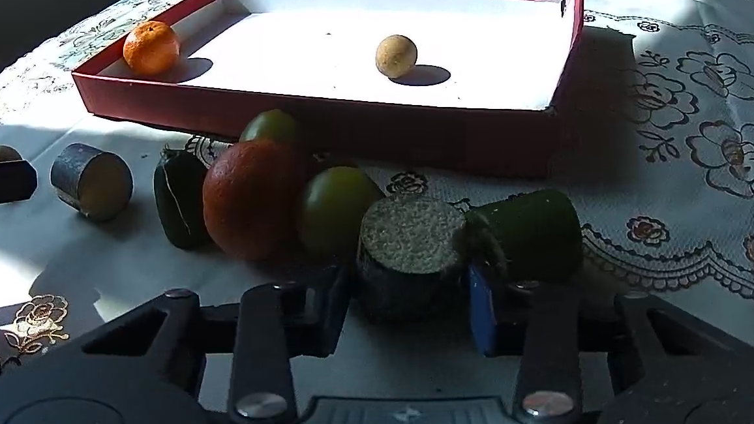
<question>Check this for me: is the small tan fruit located at (397,53) narrower than 0.45 inches? Yes or no?</question>
<answer>no</answer>
<question>From the tray located at (288,41) to the small tan fruit located at (397,53): what is the 3D move in camera-relative left/right, up/down and forward/back?</question>
<answer>right 3.3 inches, down 1.0 inches and back 2.9 inches</answer>
